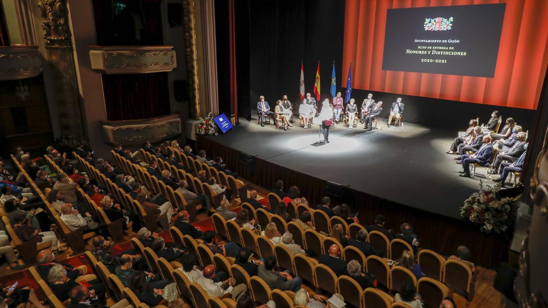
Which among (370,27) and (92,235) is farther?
(370,27)

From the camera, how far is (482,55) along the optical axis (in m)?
10.4

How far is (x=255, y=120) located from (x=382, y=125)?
13.8ft

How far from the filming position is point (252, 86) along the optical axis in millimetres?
15008

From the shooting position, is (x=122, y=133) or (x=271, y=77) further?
(x=271, y=77)

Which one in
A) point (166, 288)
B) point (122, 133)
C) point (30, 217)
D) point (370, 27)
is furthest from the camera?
point (370, 27)

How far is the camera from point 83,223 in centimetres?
587

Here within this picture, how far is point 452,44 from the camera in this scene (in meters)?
10.8

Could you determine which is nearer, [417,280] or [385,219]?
[417,280]

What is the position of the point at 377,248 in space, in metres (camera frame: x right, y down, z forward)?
(1.48, 1.35, 5.40)

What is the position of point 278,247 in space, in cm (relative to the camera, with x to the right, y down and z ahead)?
(6, 122, 495)

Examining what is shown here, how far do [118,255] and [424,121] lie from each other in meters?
10.1

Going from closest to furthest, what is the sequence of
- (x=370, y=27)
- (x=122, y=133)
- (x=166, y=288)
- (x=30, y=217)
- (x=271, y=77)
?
(x=166, y=288), (x=30, y=217), (x=122, y=133), (x=370, y=27), (x=271, y=77)

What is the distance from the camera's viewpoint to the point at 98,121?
33.8ft

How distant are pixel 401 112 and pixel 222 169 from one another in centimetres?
652

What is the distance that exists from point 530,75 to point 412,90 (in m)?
3.26

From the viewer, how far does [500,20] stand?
32.5 feet

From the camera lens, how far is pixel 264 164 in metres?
8.77

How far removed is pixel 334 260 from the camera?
4559mm

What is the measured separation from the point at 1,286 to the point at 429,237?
6.05 meters

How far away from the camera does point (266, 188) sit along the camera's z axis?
900cm

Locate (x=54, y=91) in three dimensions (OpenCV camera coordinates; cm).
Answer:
(-569, -164, 981)

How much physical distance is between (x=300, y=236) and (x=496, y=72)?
8153 mm
